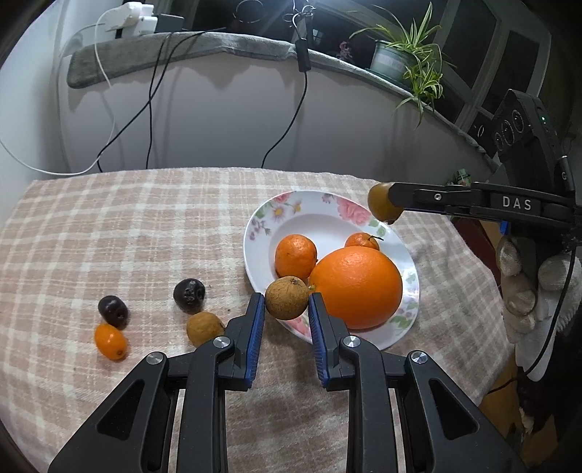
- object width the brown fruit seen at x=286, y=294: 23 mm
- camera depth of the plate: 245 mm
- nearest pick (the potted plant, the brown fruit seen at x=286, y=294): the brown fruit
